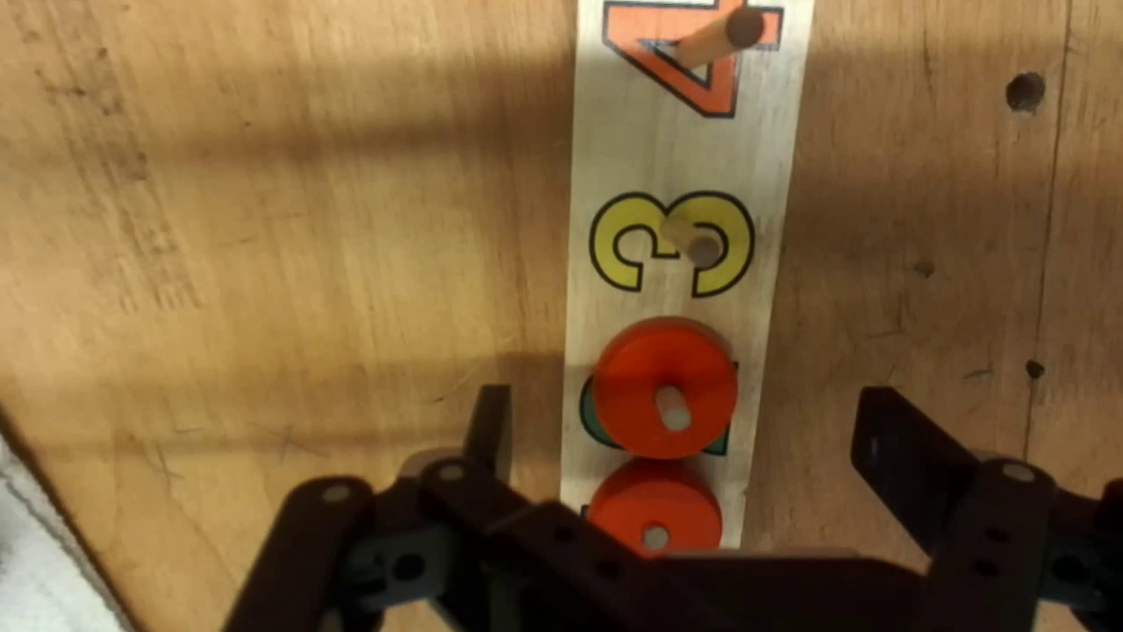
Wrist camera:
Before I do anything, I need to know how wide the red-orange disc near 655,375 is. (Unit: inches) 1.6 inches
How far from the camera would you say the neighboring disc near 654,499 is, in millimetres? 175 millimetres
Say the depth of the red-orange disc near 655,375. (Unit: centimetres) 16.9 centimetres
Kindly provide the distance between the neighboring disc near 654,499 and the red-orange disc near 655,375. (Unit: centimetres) 3.5 centimetres
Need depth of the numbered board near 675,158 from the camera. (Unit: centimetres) 16.6 centimetres
